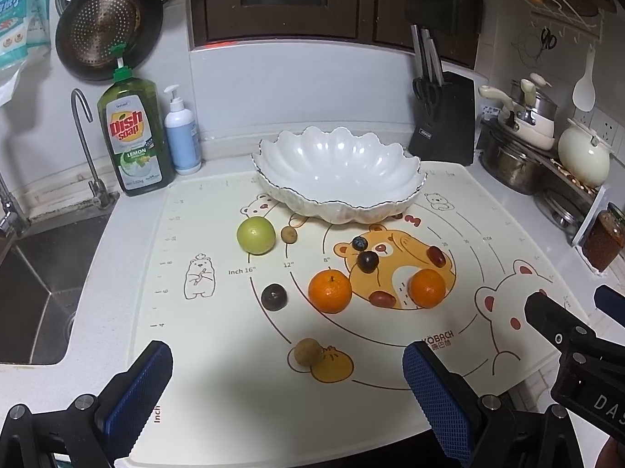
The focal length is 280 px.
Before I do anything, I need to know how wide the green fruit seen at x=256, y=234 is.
About 1.8 inches.

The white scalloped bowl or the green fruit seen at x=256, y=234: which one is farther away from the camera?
The white scalloped bowl.

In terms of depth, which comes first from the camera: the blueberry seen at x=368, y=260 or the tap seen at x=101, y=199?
The blueberry.

